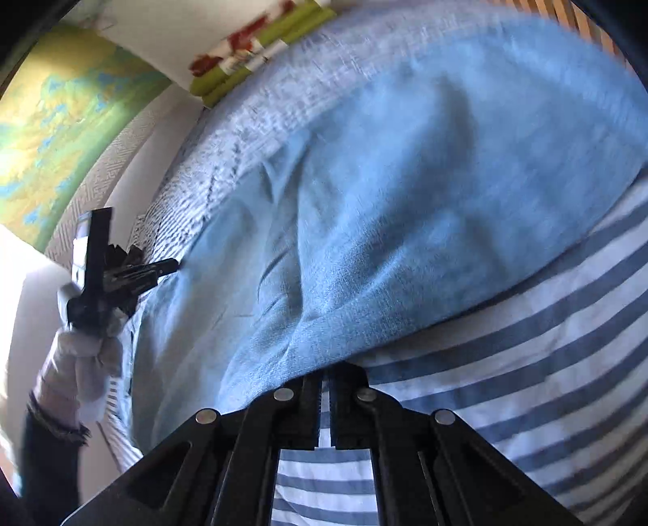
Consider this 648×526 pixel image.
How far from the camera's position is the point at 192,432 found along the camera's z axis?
6.1 centimetres

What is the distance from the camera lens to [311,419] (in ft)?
0.25

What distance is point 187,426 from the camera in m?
0.06

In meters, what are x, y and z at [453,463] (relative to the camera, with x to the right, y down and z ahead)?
(0.036, 0.052, 0.047)

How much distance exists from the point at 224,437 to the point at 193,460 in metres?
0.02

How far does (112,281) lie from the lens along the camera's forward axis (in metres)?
0.18

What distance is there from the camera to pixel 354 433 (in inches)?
2.66

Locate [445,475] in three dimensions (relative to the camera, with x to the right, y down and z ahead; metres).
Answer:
(0.032, 0.053, 0.044)

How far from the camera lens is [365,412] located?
7.8 cm

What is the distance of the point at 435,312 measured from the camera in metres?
0.12

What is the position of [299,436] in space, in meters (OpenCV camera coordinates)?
(-0.008, 0.051, 0.068)

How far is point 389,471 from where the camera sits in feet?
0.15

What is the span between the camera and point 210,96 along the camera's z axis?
100.6 cm
